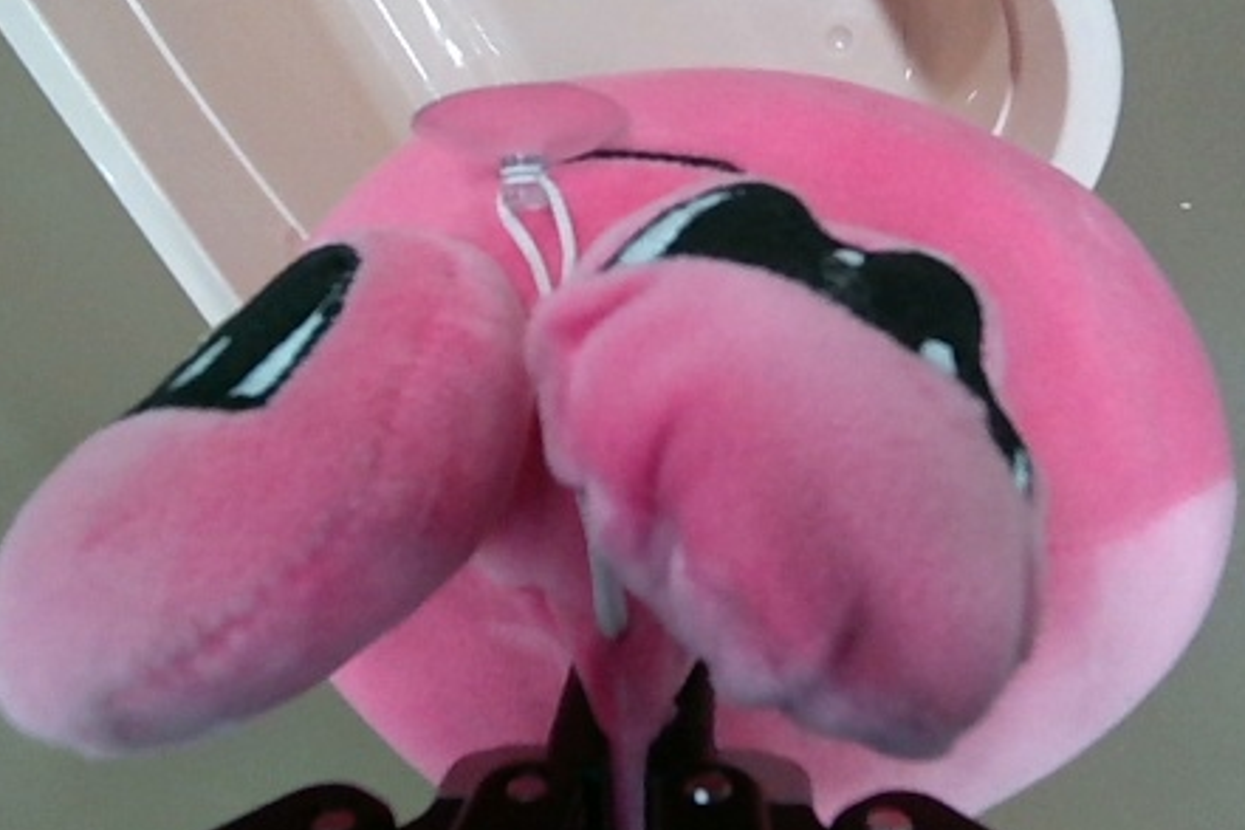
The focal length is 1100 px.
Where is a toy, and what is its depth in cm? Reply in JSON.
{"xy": [851, 427], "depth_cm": 15.5}
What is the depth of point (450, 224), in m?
0.206
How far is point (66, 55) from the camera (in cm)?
27.4
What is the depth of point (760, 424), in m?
0.156
